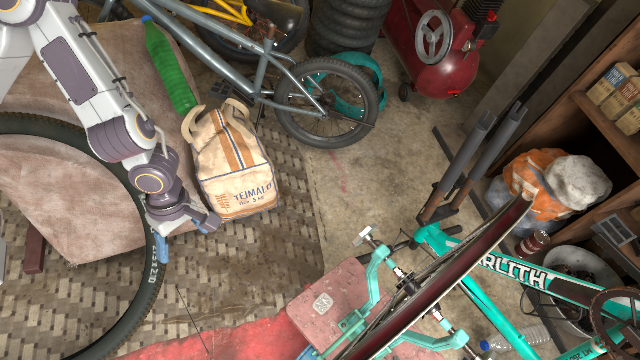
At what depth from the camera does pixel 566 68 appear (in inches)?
54.55

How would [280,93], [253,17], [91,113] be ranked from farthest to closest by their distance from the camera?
[253,17] > [280,93] > [91,113]

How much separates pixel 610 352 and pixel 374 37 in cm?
149.9

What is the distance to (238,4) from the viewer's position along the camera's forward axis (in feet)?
5.481

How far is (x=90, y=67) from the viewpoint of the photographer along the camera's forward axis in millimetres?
507

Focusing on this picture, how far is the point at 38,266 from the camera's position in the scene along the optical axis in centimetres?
113.2

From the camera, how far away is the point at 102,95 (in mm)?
515

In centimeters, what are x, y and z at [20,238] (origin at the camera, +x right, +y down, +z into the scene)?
(-89.3, 17.4, 119.7)

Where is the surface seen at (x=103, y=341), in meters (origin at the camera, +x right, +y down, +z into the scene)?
(-0.547, 0.408, 1.014)

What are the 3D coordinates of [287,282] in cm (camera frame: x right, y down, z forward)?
(-10.6, 33.4, 130.8)

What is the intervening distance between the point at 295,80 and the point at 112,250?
789 millimetres

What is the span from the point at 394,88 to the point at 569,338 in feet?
4.181

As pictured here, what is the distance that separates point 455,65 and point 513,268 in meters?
1.001

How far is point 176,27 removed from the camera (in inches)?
53.10

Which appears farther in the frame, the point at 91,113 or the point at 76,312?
the point at 76,312

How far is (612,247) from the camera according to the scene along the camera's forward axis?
2.840 ft

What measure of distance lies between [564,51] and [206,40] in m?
1.406

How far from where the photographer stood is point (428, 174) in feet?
5.652

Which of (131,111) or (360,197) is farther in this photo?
(360,197)

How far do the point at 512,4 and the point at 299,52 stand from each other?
3.664 feet

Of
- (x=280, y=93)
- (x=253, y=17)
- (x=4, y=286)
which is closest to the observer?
(x=4, y=286)

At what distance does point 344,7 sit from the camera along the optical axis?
5.499 ft

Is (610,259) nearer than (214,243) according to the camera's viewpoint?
No
